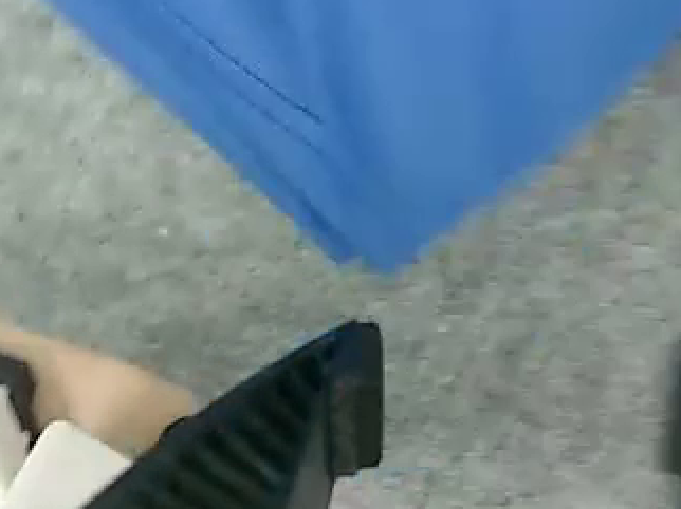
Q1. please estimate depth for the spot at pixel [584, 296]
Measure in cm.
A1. Approximately 22.2 centimeters.

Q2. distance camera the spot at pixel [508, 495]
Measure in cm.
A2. Approximately 25.3 centimeters.

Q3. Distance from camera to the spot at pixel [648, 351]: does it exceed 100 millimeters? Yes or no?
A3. Yes.

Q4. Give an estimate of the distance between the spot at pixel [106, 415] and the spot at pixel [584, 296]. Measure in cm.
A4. Approximately 12.9 centimeters.

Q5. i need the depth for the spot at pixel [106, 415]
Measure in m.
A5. Approximately 0.262 meters.

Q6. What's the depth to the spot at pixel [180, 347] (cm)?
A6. Approximately 24.6 centimeters.

